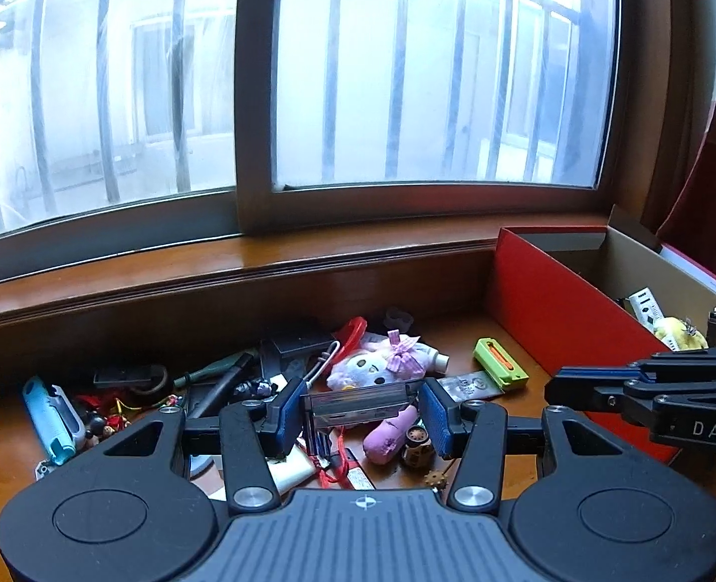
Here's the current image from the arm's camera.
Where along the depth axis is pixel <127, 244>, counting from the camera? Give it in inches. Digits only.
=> 16.5
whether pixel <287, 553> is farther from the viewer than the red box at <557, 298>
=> No
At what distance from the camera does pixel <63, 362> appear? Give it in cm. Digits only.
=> 31.7
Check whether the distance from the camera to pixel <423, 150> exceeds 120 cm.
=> No
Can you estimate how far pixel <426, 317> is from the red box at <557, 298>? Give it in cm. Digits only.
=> 17.2
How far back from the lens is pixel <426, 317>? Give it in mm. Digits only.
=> 478
